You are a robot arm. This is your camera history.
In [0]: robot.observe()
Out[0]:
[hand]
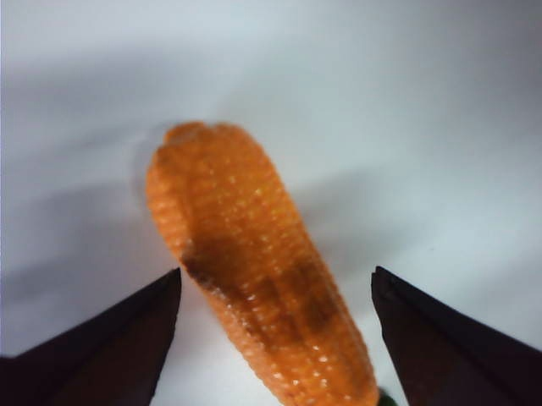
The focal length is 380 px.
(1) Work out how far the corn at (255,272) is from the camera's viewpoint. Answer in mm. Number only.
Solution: 132
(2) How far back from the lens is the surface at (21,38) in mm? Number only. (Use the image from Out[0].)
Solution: 171
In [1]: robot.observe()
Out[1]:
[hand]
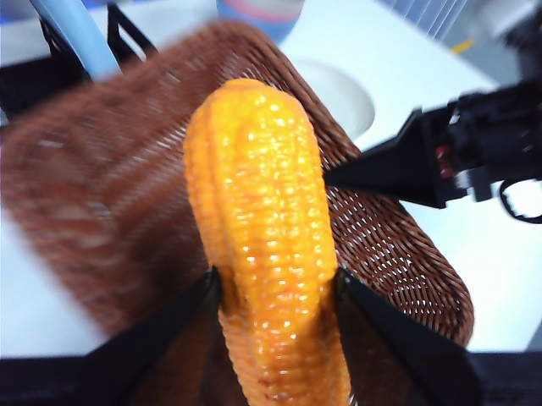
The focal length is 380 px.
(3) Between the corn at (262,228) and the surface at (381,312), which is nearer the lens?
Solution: surface at (381,312)
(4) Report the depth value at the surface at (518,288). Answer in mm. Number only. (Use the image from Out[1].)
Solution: 518
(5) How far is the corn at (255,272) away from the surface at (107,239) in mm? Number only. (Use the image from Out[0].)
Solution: 75
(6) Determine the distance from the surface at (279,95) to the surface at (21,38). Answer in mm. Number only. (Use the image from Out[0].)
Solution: 118
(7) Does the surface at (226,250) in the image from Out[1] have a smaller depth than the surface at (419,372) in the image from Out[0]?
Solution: nope
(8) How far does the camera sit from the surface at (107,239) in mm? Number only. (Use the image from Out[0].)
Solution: 168
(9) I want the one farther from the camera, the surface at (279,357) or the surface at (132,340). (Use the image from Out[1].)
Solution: surface at (279,357)
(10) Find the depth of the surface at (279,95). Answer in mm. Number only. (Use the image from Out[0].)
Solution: 191
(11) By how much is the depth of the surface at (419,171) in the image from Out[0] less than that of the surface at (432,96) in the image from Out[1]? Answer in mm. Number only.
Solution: 546
